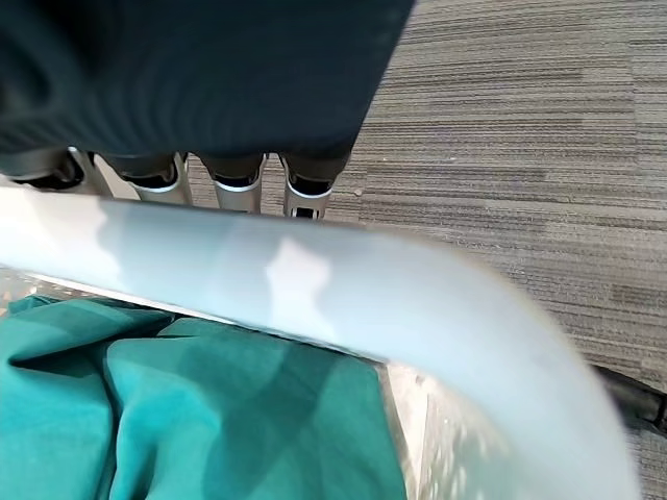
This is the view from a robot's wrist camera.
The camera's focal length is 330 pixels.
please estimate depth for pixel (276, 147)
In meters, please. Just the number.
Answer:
0.068
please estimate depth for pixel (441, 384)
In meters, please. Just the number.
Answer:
0.061
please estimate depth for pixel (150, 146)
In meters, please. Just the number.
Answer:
0.067
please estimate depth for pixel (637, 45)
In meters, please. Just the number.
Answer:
0.595
